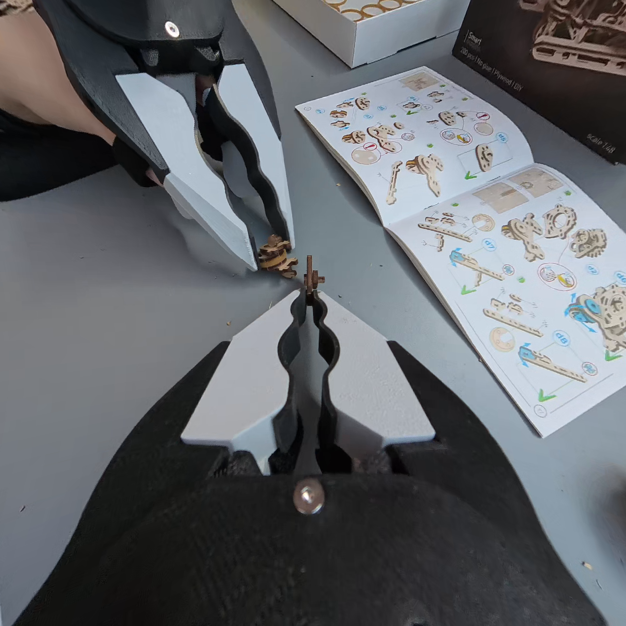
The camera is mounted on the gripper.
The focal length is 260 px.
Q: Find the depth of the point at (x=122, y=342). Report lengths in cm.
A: That's 15.9 cm.
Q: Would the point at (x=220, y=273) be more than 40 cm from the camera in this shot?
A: No
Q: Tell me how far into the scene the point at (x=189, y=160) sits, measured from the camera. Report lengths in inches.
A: About 5.1 in from the camera.
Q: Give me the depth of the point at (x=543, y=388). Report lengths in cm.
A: It's about 14.5 cm away.
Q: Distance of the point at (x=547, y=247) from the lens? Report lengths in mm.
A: The depth is 176 mm.
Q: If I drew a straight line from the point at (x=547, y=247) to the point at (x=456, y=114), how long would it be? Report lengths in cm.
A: The distance is about 13.4 cm.
